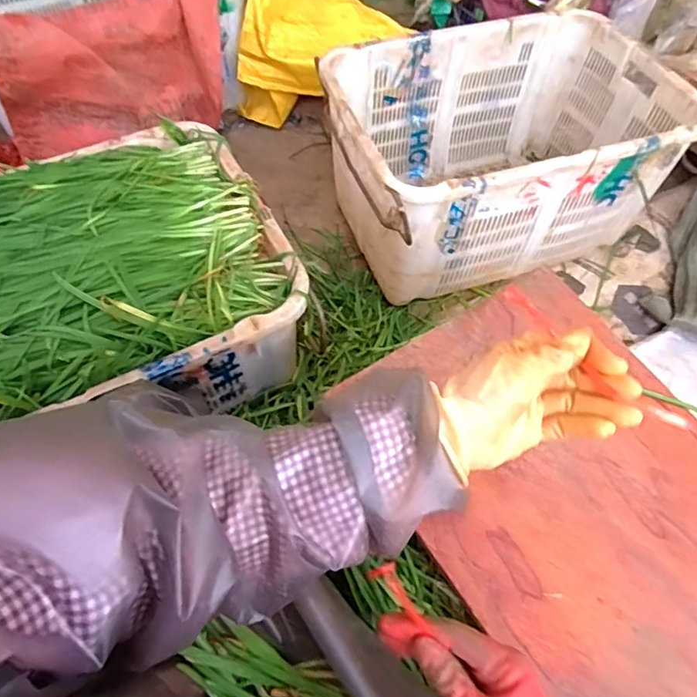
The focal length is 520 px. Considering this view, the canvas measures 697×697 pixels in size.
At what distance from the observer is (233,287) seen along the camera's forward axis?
0.72 m

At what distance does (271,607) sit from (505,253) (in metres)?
0.94

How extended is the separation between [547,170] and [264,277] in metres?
0.55

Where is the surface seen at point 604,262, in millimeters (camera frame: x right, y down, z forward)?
(601, -201, 1231)

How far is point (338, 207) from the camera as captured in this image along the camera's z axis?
1.35 metres

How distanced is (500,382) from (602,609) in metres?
0.37

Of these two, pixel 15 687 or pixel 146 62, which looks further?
pixel 146 62

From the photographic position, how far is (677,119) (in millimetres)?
1073

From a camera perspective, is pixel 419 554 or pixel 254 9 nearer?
pixel 419 554

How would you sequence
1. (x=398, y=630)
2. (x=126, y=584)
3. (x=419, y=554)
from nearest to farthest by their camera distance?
(x=126, y=584) → (x=398, y=630) → (x=419, y=554)

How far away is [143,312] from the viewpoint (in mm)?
646

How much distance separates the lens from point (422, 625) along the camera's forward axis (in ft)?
1.21

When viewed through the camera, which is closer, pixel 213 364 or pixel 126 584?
pixel 126 584

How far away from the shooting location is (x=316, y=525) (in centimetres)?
33.4

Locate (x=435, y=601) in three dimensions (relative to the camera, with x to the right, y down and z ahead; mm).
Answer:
(107, 314, 648)

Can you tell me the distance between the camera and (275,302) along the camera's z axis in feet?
2.36

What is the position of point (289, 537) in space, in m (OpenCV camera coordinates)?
(-0.036, 0.113, 0.311)

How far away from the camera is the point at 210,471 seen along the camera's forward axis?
331 millimetres

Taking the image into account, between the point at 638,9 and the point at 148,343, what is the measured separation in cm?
159.1

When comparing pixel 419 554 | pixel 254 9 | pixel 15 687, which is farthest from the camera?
pixel 254 9

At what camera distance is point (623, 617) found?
554mm

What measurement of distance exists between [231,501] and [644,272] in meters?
1.23

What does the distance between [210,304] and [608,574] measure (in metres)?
0.57
